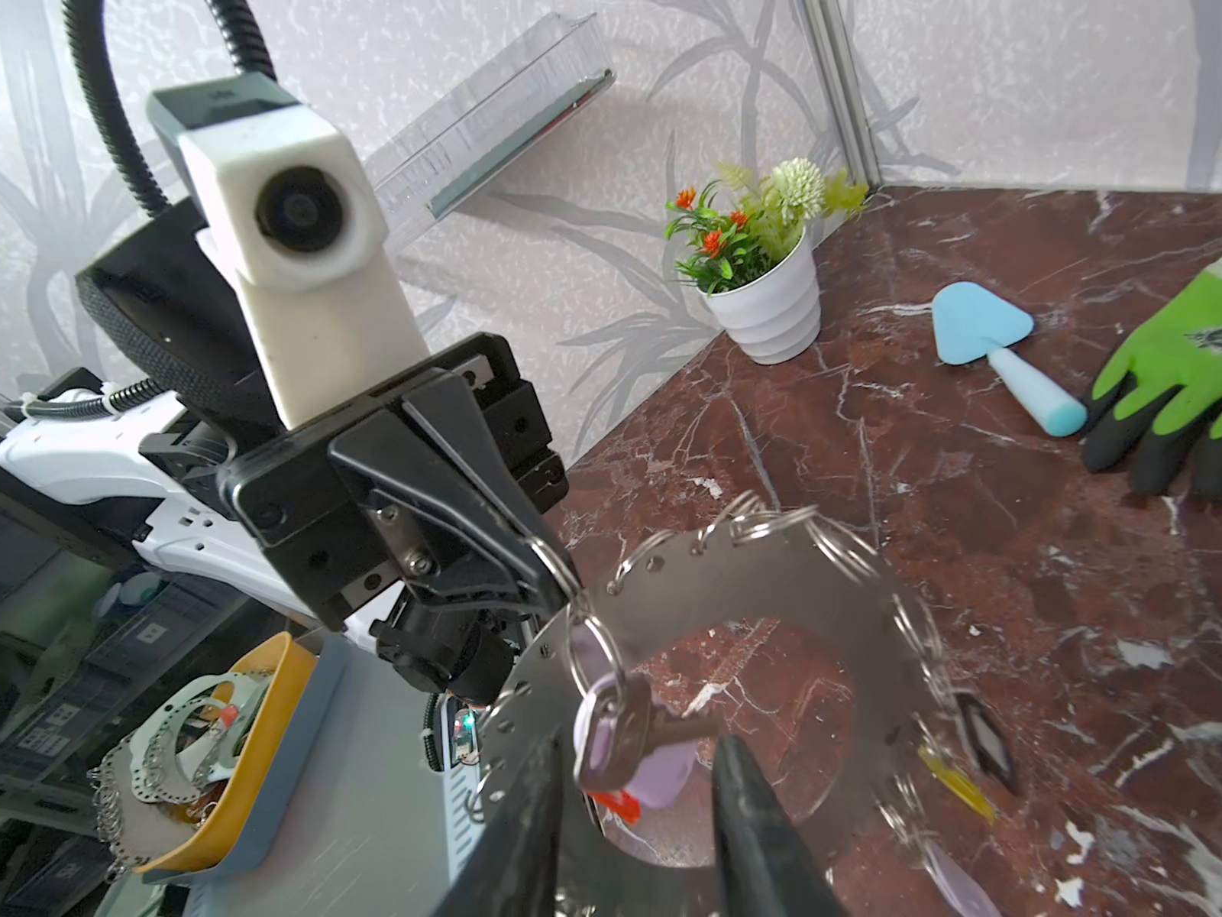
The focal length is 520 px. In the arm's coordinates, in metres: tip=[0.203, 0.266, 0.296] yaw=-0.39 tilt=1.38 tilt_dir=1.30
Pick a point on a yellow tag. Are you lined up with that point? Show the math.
Yellow tag: pixel (982, 810)
Spot straight below the gripper: below the image
Error right in the image ≈ 0.054 m
Error up in the image ≈ 0.057 m
Image right, in the arm's axes = (cos(yaw), sin(yaw)) = (cos(-0.39), sin(-0.39)) = (0.925, -0.380)
Image up, in the arm's axes = (-sin(yaw), cos(yaw)) = (0.380, 0.925)
Move = error right · image right + error up · image up = 0.054 · (0.925, -0.380) + 0.057 · (0.380, 0.925) = (0.072, 0.032) m
New position = tip + move = (0.203, 0.266) + (0.072, 0.032) = (0.275, 0.298) m
Length of the move = √(0.072² + 0.032²) = 0.079 m
Lined up (within 0.02 m)? 0.079 ≥ 0.02, so no
